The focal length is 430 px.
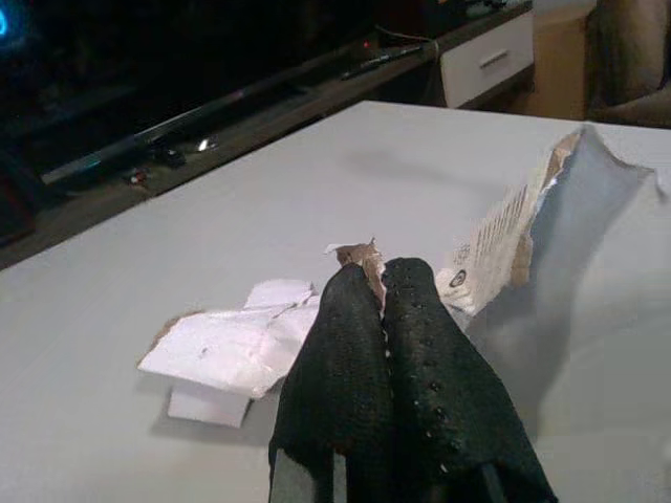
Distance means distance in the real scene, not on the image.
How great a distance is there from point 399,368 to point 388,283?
22mm

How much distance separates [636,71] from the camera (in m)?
1.022

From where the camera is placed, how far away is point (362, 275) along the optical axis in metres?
0.088

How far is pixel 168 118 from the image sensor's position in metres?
1.000

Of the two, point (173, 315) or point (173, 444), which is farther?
point (173, 315)

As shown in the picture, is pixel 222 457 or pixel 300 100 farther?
pixel 300 100

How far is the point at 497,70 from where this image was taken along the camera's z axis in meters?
1.353

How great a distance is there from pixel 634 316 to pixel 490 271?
0.072m

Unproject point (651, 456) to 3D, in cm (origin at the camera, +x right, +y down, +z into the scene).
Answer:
(8.9, 6.0, 11.9)

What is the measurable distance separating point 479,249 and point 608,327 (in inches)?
2.41

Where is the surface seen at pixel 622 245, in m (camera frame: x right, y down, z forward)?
(0.127, -0.001, 0.189)

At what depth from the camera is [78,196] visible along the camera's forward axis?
2.943 feet

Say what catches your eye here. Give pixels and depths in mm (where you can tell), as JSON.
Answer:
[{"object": "torn printed wrapper", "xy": [493, 250]}, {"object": "crumpled white paper scrap", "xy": [225, 350], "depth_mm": 189}]

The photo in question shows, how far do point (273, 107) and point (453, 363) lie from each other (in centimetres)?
108.7

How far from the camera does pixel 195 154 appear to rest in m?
0.921

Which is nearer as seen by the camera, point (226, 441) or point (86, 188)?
point (226, 441)

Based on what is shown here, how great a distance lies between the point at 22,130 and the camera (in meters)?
0.871

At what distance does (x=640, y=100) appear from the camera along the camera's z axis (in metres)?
1.007
